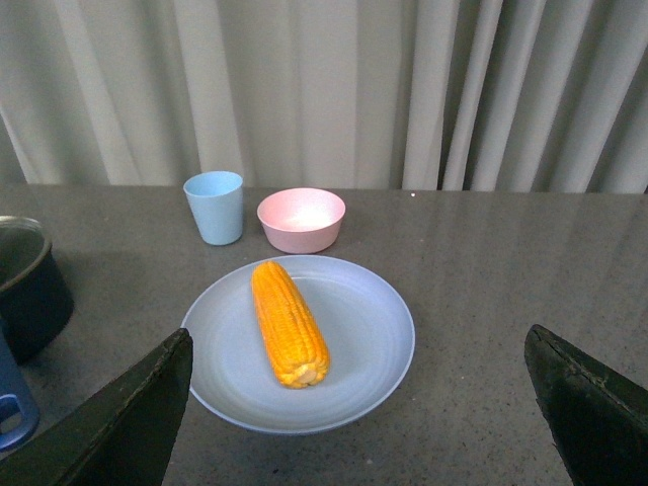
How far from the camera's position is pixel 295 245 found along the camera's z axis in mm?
527

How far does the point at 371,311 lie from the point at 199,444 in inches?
8.20

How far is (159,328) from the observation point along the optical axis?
0.429m

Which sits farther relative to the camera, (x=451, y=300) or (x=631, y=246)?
(x=631, y=246)

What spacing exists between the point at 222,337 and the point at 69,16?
515mm

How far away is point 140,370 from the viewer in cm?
8.1

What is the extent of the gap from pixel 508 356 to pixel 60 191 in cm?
74.8

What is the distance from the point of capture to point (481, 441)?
324 millimetres

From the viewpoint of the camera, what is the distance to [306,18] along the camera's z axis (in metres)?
0.553

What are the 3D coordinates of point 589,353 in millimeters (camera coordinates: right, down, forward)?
(266, 106, 400)

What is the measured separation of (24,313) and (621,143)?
0.850 m

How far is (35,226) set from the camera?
44.7 cm

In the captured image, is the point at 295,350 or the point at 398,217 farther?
the point at 398,217

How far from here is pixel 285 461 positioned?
311mm

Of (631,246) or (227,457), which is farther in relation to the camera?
(631,246)

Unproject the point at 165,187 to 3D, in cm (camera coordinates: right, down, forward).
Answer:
(-28.4, -10.7, 71.9)

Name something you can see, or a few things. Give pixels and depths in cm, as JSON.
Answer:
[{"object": "corn", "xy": [290, 321], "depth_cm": 36.5}]

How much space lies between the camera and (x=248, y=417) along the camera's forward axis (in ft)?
1.078
